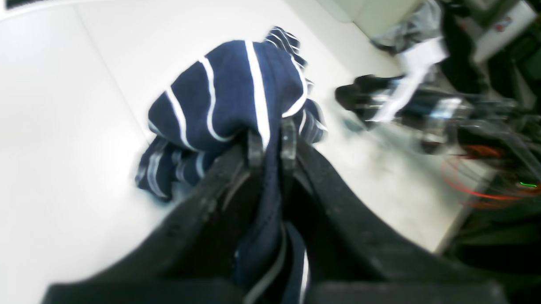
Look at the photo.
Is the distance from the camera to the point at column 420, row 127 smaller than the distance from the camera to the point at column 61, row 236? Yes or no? no
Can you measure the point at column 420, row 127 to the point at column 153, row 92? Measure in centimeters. 38.6 centimetres
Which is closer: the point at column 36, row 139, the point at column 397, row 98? the point at column 36, row 139
